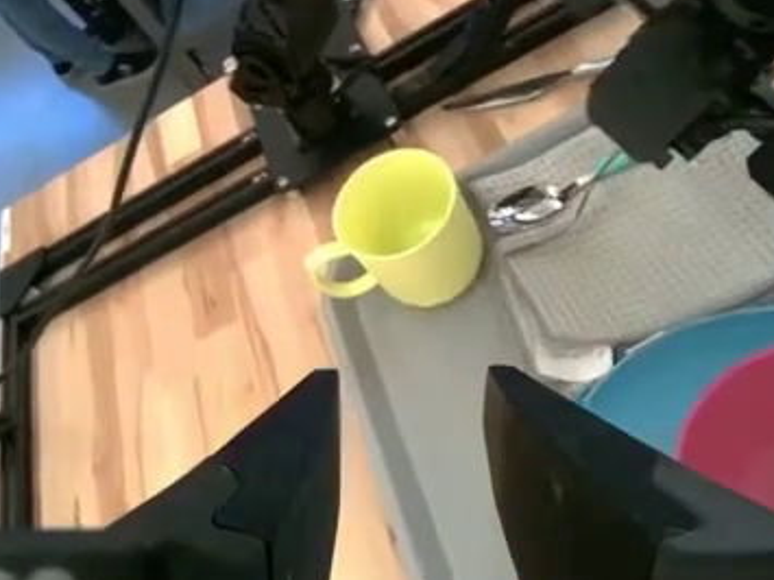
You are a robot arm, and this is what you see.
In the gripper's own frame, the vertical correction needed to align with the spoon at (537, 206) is 71 mm down.
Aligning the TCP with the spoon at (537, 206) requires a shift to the right.
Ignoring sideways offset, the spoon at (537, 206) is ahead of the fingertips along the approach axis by 406 mm.
